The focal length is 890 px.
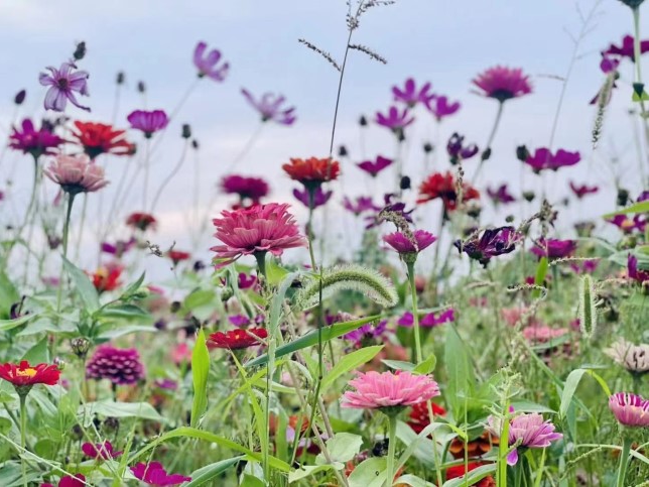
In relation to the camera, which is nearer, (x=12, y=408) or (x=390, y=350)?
(x=12, y=408)

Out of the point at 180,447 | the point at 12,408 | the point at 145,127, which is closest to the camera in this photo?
the point at 12,408

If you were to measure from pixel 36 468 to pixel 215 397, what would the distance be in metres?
0.78

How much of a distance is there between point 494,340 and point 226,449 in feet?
2.04

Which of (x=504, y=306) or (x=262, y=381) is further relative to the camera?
(x=504, y=306)

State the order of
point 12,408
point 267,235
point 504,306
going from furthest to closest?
point 504,306 > point 12,408 > point 267,235

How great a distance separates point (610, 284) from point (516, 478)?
121 cm

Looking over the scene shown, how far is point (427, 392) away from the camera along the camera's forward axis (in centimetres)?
88

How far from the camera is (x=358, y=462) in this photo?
4.45ft

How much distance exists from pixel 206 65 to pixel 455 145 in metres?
0.92

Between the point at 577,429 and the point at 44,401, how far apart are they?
33.9 inches

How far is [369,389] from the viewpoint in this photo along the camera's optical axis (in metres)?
0.89

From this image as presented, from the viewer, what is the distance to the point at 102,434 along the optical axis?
154 cm

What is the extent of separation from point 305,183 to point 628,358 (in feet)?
2.00

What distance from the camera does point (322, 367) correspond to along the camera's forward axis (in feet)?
3.32

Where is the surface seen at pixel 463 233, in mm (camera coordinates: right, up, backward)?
(323, 24, -2088)

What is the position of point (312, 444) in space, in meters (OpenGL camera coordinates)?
(-0.02, -0.31, -1.40)

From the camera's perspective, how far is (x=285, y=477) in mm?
1128

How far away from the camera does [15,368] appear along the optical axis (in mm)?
1056

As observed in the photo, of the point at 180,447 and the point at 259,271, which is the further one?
the point at 180,447

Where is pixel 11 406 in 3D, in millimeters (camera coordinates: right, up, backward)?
(-459, -240, -1312)

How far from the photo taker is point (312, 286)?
0.93 m

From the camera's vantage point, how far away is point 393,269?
3068 mm
